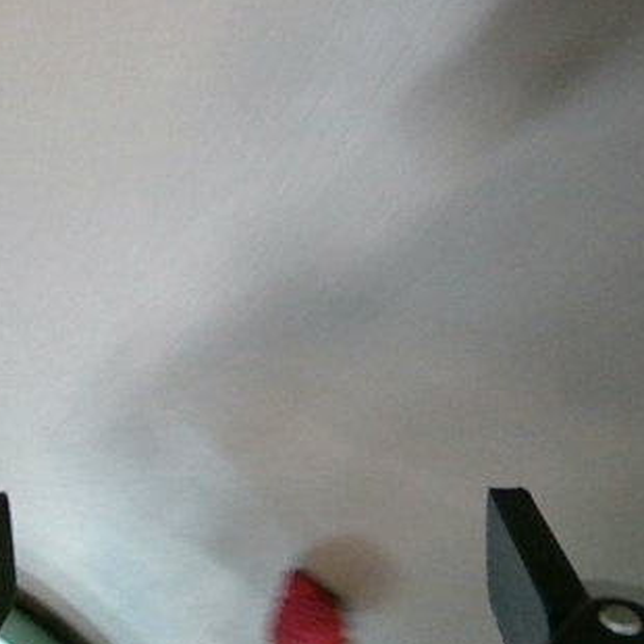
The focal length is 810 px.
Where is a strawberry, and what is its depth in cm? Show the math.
Location: (306, 634)
Opposite edges: (273, 621), (343, 621)
Apparent size = 343 - 273 = 70 px
Real size: about 2.8 cm
Distance from the camera = focal length * real size / apparent size = 810 * 2.8 / 70 = 32.4 cm
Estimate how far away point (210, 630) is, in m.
0.40
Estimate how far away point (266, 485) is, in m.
0.30
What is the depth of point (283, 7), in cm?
18.0
